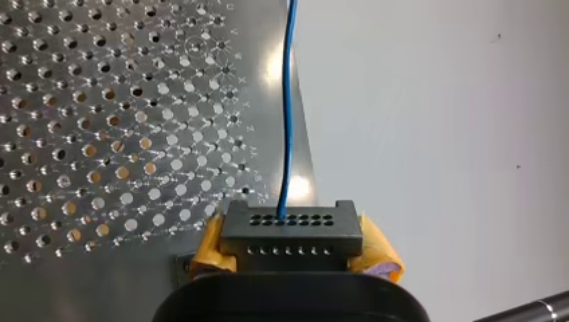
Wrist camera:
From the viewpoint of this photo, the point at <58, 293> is 292mm away.
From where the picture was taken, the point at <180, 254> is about 316mm away.
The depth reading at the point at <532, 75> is 434mm.
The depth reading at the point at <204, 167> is 322mm.
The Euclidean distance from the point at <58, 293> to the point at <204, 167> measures 138mm.
